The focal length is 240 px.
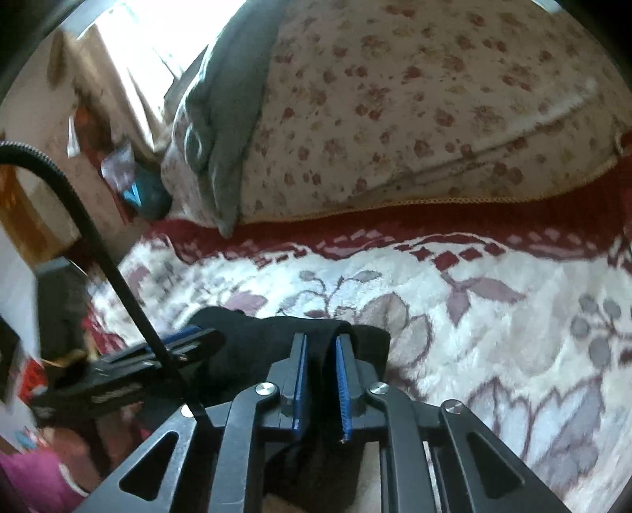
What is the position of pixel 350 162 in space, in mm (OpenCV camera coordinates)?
(55, -198, 372)

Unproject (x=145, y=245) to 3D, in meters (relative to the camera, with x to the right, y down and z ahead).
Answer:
(-0.619, -0.127, 0.709)

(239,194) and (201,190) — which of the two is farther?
(201,190)

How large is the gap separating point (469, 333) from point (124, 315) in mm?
759

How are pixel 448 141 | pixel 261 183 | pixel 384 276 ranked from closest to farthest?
1. pixel 384 276
2. pixel 448 141
3. pixel 261 183

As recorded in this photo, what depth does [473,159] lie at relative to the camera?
0.255 meters

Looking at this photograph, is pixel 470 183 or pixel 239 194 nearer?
pixel 470 183

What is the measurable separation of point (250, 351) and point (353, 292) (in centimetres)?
12.4

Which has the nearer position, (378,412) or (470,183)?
(378,412)

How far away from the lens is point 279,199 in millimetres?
495

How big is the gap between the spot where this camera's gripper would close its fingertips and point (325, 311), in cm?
11.7

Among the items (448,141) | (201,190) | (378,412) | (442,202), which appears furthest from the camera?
(201,190)

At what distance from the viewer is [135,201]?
853 mm

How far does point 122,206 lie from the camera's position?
2.859 feet

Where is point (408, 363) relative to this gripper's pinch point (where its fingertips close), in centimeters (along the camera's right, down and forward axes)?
(6.6, 2.5, 3.6)

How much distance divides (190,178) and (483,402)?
89.5 centimetres

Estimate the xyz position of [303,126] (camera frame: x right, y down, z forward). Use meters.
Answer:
(-0.027, -0.299, 0.406)

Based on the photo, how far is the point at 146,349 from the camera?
183 millimetres

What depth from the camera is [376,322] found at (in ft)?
0.669

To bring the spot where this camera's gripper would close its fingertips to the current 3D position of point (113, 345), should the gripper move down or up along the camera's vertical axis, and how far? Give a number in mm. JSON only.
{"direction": "down", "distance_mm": 145}

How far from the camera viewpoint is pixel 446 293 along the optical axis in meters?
0.198

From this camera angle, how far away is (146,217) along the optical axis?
1.041m

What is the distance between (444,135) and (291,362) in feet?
1.153

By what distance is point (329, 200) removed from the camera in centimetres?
42.7

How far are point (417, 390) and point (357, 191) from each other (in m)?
0.326

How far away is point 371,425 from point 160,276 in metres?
0.717

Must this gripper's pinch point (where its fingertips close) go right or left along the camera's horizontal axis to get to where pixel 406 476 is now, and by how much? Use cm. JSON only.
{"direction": "right", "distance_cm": 2.1}
